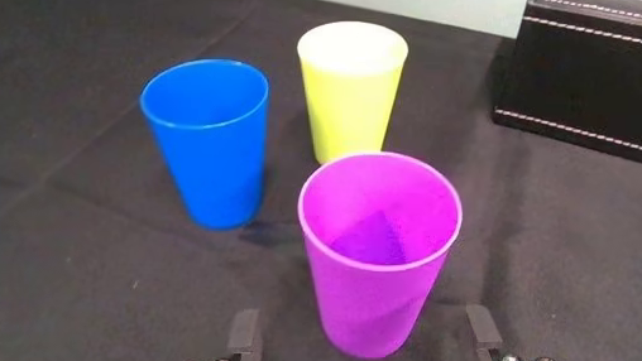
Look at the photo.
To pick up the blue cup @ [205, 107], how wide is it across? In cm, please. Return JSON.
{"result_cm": 5.4}
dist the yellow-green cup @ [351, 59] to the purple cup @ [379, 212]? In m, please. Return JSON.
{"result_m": 0.127}
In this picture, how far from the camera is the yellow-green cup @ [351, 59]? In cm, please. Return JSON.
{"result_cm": 32.4}
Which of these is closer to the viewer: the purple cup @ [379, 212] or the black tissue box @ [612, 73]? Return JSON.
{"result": "purple cup"}
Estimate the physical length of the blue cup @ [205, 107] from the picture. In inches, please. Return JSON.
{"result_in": 3.6}
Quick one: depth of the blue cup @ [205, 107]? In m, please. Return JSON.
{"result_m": 0.291}
